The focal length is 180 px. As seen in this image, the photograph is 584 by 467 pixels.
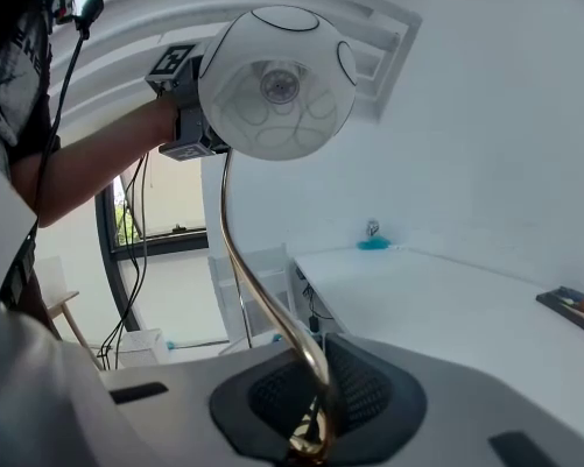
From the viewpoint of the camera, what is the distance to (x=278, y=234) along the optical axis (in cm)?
96.2

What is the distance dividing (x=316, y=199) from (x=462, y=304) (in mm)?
826

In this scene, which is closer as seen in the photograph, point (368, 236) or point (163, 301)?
point (368, 236)

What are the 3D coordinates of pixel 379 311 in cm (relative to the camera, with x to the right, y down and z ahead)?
(19.6, 17.7, 34.2)

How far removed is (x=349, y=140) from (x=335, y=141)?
0.093 metres

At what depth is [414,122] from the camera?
69.9cm

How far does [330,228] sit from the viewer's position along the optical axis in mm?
1004

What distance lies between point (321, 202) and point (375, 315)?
0.742m

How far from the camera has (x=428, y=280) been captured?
44.3 centimetres

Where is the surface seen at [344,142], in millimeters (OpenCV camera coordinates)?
(296, -549, 968)

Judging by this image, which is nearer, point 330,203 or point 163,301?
point 330,203

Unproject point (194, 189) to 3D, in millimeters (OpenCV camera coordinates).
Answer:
(-798, -366, 1372)

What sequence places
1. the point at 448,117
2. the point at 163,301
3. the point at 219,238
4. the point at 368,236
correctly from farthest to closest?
the point at 163,301 → the point at 368,236 → the point at 219,238 → the point at 448,117

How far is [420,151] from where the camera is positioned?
0.699 m

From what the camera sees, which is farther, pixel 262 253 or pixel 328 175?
pixel 328 175

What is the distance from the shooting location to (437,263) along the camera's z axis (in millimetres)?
562

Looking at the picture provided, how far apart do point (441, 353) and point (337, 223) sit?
86.5 centimetres

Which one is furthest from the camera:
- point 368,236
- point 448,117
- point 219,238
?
point 368,236

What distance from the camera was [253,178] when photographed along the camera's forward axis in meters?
0.918

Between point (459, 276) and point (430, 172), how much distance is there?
1.661ft

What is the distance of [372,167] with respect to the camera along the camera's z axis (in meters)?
1.003

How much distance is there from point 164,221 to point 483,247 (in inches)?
80.14

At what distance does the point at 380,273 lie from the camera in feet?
1.862
